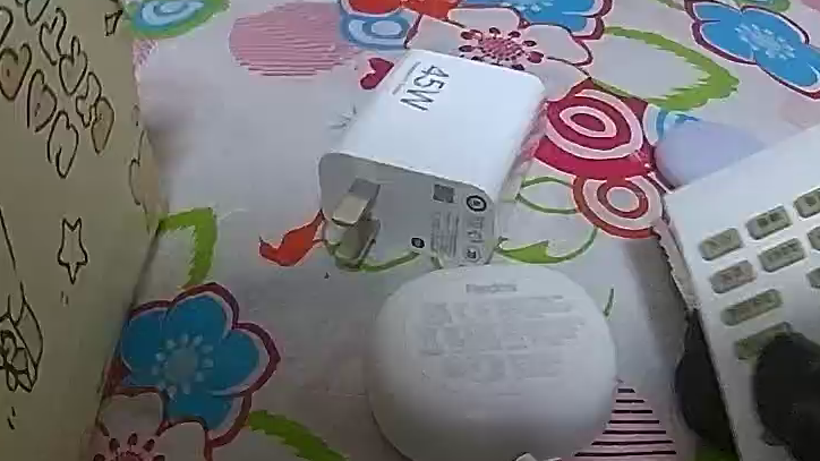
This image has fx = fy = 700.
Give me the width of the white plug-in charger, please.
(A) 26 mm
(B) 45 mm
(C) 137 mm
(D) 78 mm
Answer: B
